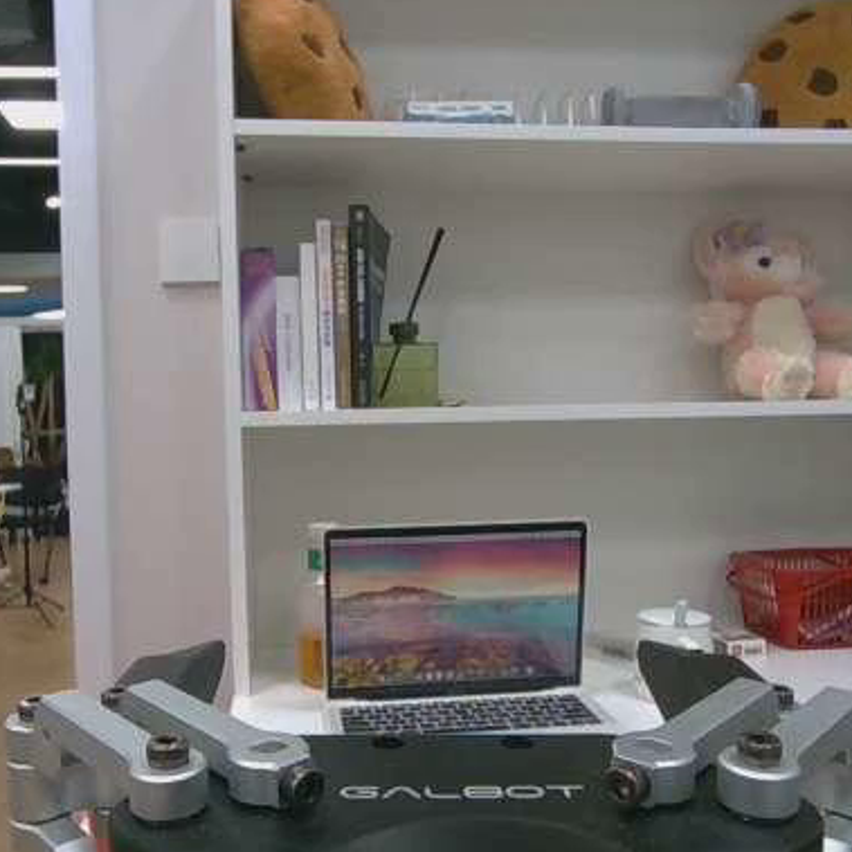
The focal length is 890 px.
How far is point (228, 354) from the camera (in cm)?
104.7
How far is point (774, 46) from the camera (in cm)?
127.4
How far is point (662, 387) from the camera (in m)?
1.354
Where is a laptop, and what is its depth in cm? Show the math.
Location: (452, 621)
Opposite edges: (326, 633), (582, 625)
Size in pixels = √((582 - 326)² + (633 - 625)²) = 256 px
Physical size ≈ 29.6 cm
Distance from the camera = focal length · physical size / size in pixels = 890 · 29.6 / 256 = 102.9 cm
